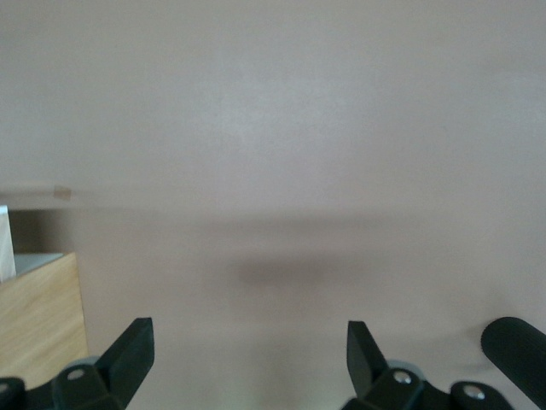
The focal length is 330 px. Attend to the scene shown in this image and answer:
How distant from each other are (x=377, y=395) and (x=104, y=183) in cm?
57.2

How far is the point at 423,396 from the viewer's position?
0.099m

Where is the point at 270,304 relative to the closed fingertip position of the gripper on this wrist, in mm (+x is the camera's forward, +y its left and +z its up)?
(425, -3, -115)

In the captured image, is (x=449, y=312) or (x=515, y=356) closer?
(x=515, y=356)

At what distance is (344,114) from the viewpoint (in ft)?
1.767

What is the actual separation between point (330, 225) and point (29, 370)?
490 mm

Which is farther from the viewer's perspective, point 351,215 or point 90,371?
point 351,215

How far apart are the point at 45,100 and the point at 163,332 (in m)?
0.446

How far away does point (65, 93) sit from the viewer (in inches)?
21.21

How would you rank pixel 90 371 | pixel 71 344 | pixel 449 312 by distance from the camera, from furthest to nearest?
1. pixel 449 312
2. pixel 71 344
3. pixel 90 371

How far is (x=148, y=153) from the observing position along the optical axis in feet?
1.810

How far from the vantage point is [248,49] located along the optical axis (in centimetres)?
52.5

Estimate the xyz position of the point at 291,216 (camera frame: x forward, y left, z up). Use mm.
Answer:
(565, -28, -17)

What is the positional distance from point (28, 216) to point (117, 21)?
362 millimetres

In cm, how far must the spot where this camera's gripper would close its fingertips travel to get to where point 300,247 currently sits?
41.3

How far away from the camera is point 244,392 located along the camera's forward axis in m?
0.615

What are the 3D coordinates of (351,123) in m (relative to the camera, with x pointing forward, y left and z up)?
(0.541, -0.125, 0.136)

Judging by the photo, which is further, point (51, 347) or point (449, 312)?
point (449, 312)

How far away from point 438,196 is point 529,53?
262mm

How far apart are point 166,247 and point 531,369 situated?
0.598 m

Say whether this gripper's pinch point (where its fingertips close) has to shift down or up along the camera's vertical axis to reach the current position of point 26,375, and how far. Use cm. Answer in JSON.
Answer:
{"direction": "down", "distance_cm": 17.1}

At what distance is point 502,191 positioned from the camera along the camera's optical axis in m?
0.556

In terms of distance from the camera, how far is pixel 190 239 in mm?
573

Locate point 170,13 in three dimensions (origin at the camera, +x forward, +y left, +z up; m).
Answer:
(0.518, 0.166, 0.306)

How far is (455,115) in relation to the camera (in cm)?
53.7

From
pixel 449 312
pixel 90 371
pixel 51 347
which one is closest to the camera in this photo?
pixel 90 371

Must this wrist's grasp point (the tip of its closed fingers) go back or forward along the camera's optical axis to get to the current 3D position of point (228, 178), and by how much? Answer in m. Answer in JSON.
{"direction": "forward", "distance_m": 0.393}
